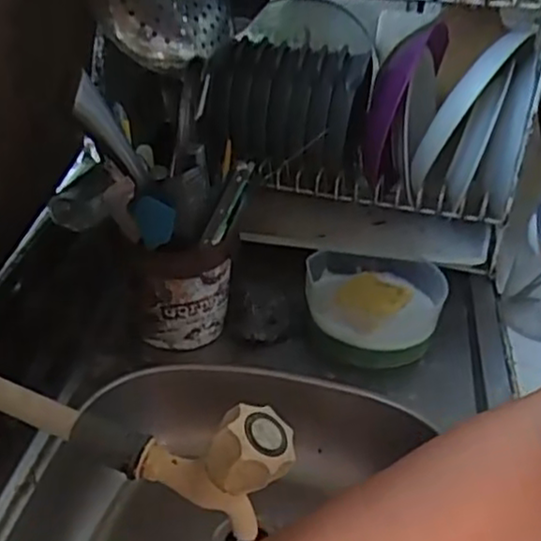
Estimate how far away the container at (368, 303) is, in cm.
76.2
